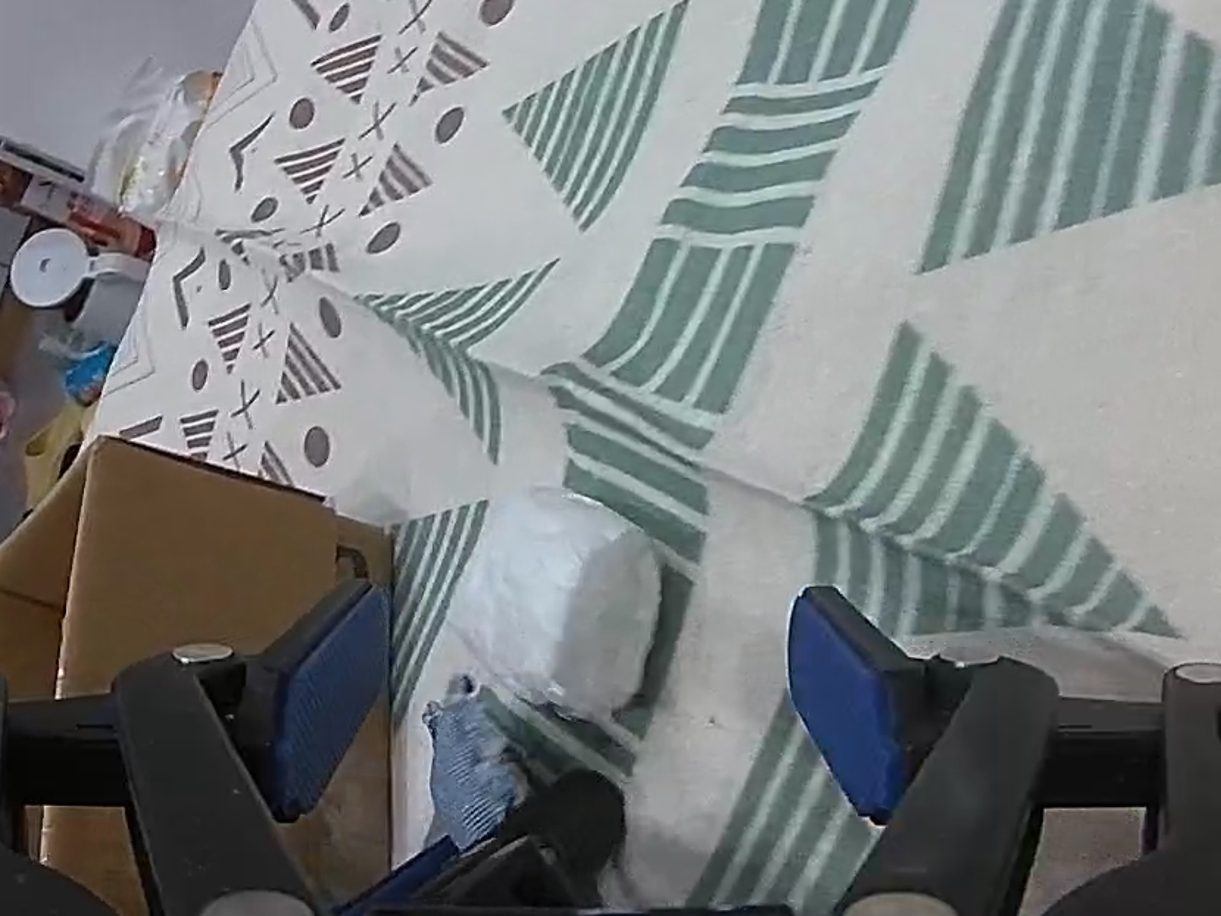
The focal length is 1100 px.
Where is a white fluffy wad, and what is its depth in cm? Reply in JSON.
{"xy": [562, 599], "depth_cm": 21.2}
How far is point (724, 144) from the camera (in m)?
0.266
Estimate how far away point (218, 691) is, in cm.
9.6
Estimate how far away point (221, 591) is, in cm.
27.6
